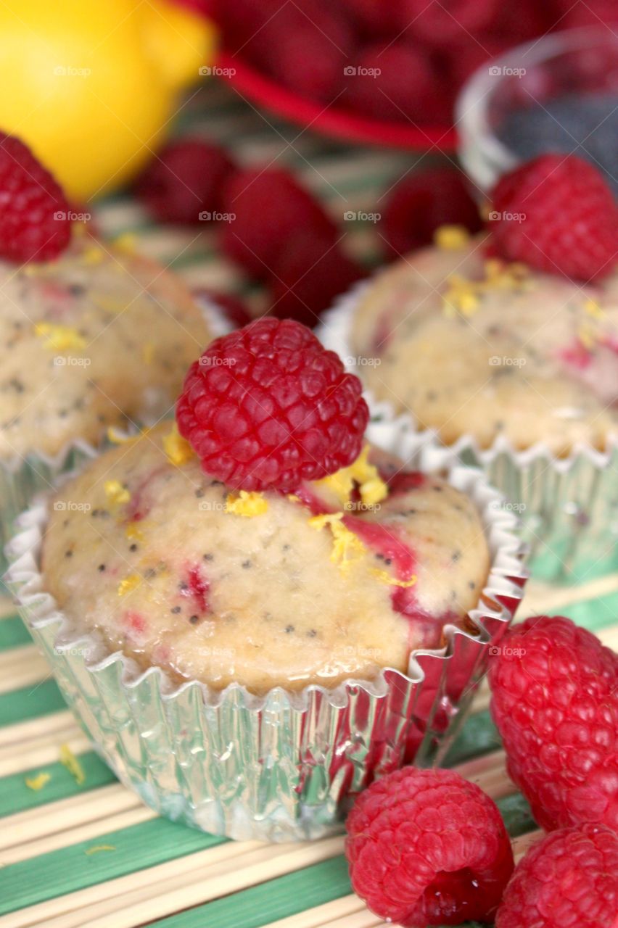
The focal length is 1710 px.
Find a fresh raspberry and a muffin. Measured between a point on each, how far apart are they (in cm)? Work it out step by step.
Fresh raspberry: at (271, 408), depth: about 20.8 cm
Muffin: at (268, 594), depth: about 21.4 cm
Offset across the image: about 2.3 cm
Depth offset = 21.4 - 20.8 = 0.6 cm
Straight-line distance = sqrt(offset across the image^2 + depth offset^2) = sqrt(2.3^2 + 0.6^2) = 2.4 cm
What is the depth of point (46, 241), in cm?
25.1
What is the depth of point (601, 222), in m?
0.256
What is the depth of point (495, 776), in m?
0.232
